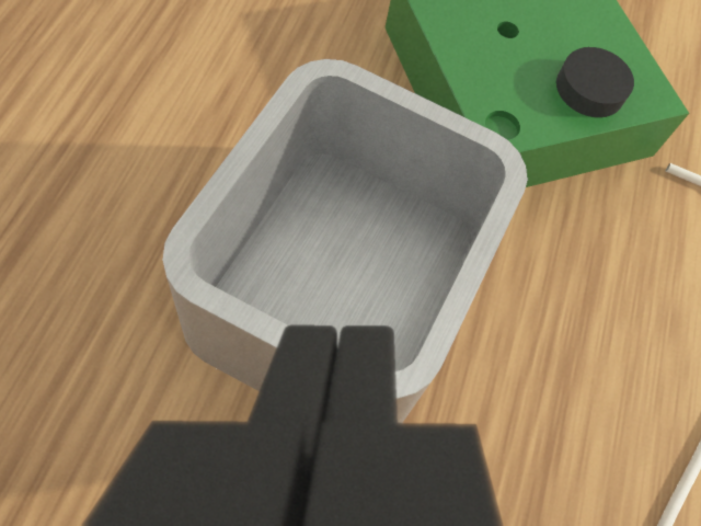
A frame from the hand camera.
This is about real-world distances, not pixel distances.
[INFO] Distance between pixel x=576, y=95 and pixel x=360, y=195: 114 millimetres
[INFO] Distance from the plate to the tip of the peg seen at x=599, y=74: 11 millimetres
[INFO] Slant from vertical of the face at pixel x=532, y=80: 90 degrees
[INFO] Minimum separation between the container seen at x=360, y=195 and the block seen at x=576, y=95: 7 millimetres
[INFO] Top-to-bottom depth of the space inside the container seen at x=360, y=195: 57 millimetres
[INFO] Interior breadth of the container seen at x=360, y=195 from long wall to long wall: 91 millimetres
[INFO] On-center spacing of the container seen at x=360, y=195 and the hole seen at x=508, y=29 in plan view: 153 millimetres
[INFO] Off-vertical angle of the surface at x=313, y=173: 90 degrees
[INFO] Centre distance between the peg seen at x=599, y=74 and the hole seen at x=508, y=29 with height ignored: 52 millimetres
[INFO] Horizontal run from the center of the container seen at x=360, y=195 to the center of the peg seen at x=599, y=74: 153 millimetres
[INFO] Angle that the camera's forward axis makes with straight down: 27 degrees
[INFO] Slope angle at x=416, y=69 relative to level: 90 degrees
